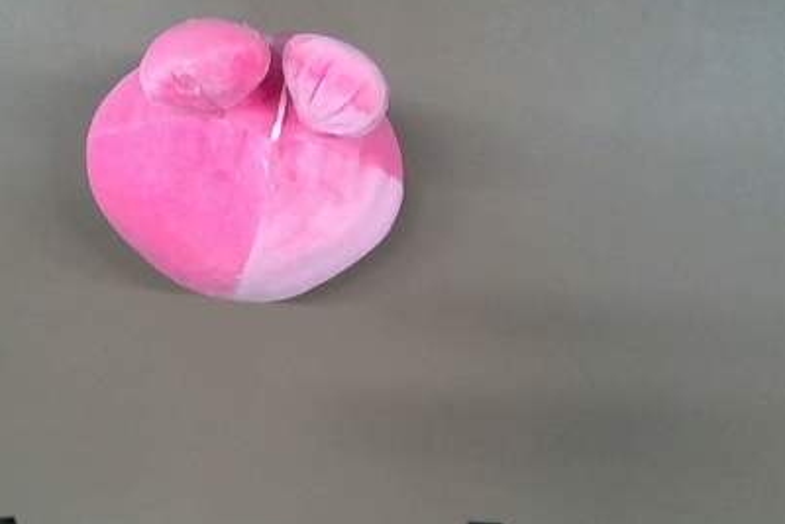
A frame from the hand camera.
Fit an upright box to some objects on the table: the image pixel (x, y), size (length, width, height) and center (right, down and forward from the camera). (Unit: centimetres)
- pink plush toy: [238, 161], [15.9, 14.5, 18.6], [-8.2, -5.0, 42.2] cm

